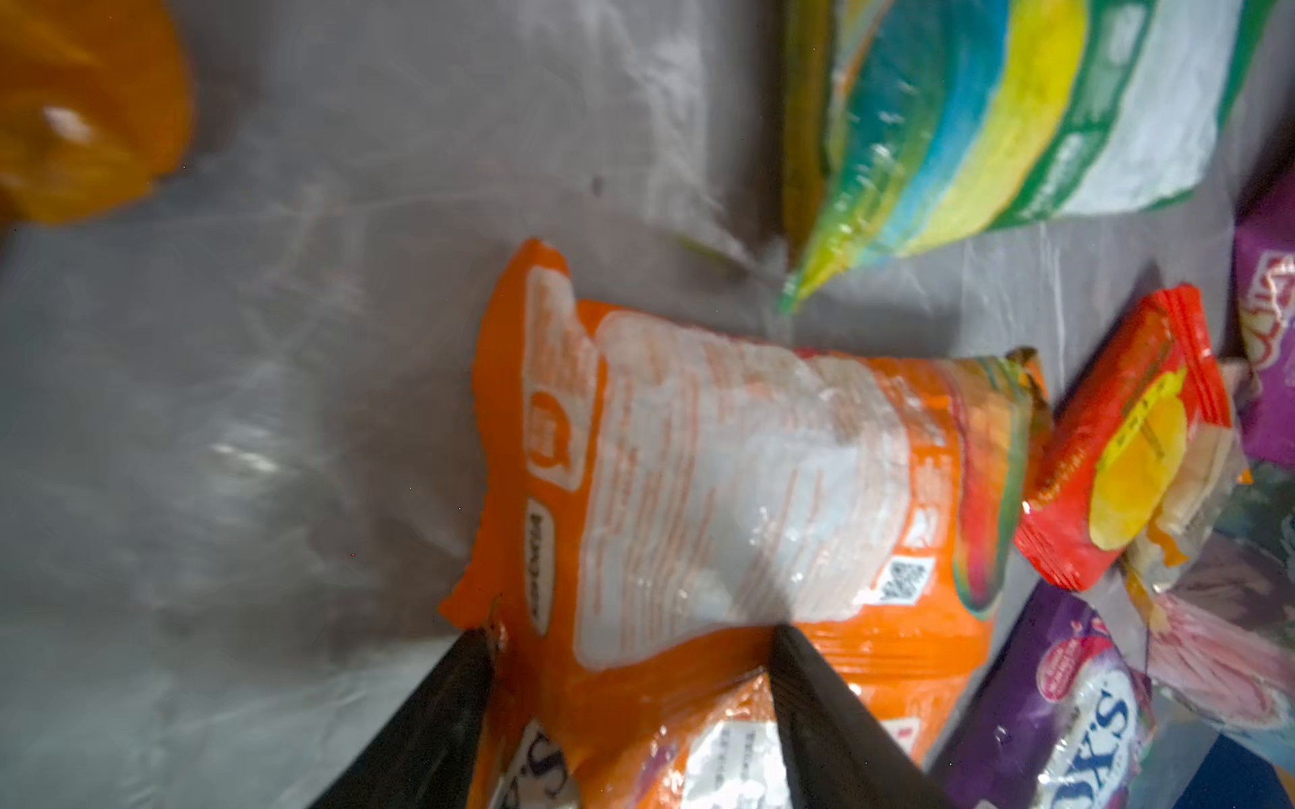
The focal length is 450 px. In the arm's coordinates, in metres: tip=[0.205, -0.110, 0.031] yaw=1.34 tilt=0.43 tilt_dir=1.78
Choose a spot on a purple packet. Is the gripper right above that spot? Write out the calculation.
Purple packet: pixel (1054, 731)
Going straight down, the gripper lands at: (627, 658)
Offset right in the image ≈ 0.195 m
Offset up in the image ≈ -0.107 m
Image right, in the arm's axes = (cos(yaw), sin(yaw)) = (cos(1.34), sin(1.34)) = (0.229, 0.973)
Image up, in the arm's axes = (-sin(yaw), cos(yaw)) = (-0.973, 0.229)
Move = offset right × image right + offset up × image up = 0.195 × (0.229, 0.973) + (-0.107) × (-0.973, 0.229) = (0.149, 0.165) m
New position = tip + move = (0.205, -0.110) + (0.149, 0.165) = (0.354, 0.055) m
Distance to move = √(0.149² + 0.165²) = 0.222 m
Lined up (within 0.02 m)? 0.222 ≥ 0.02, so no
